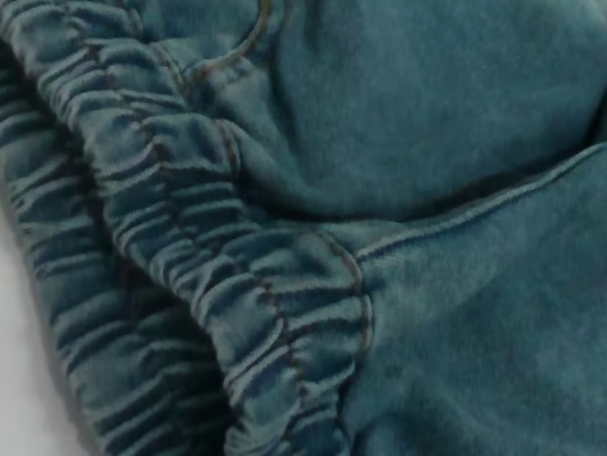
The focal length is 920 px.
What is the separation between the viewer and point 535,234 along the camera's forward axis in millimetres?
306

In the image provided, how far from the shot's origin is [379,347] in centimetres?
24.2

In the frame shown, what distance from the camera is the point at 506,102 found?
1.103 ft

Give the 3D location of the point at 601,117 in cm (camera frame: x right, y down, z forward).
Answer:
(11.2, -4.2, 35.9)

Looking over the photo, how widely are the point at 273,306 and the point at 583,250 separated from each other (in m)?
0.149

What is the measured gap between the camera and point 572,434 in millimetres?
279

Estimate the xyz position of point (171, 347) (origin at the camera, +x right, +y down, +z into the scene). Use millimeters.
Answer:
(-31, 28, 217)

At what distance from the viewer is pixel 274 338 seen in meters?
0.217

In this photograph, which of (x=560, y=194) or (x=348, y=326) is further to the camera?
(x=560, y=194)

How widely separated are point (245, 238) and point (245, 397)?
42 mm

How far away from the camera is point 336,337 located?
0.749ft

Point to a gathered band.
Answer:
(168,268)

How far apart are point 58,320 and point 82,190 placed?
3.2 cm

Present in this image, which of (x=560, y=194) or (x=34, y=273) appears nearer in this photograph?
(x=34, y=273)

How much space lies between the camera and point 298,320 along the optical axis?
222 mm

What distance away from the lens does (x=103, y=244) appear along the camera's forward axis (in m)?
0.219

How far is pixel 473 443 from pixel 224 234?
3.48 inches

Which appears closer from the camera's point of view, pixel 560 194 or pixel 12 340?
pixel 12 340
